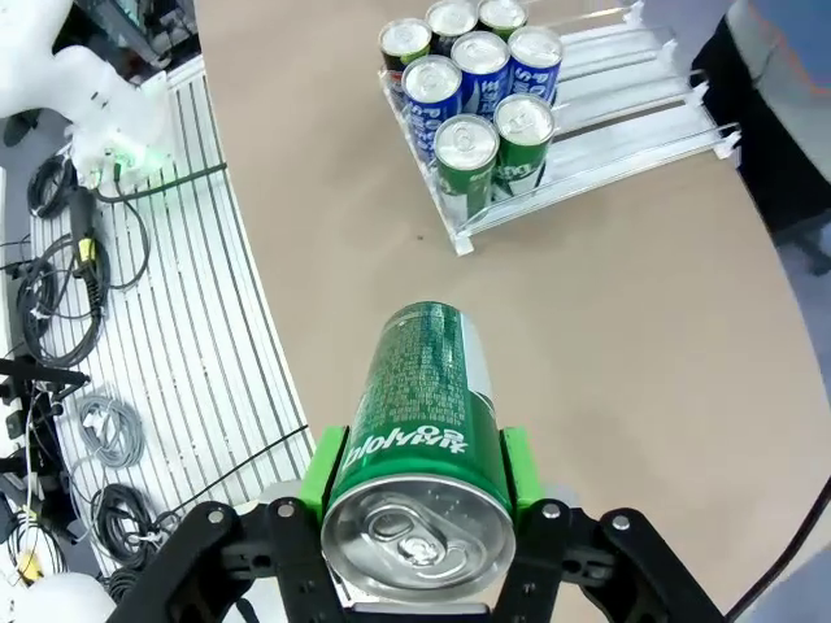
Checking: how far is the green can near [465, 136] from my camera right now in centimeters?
35.7
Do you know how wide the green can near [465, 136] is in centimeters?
4.4
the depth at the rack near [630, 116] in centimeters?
48.5
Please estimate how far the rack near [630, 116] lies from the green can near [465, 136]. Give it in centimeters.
27.2
